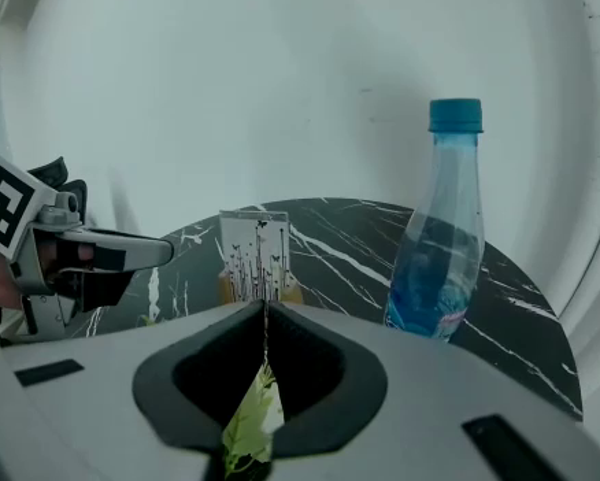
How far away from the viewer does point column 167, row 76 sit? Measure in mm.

485 mm.

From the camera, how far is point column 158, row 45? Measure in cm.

42.3 cm.

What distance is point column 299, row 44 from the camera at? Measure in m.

0.391 m.

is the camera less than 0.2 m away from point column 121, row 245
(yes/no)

Yes.

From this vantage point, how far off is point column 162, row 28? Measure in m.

0.385 m.

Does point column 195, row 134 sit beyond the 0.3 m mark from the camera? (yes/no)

Yes.

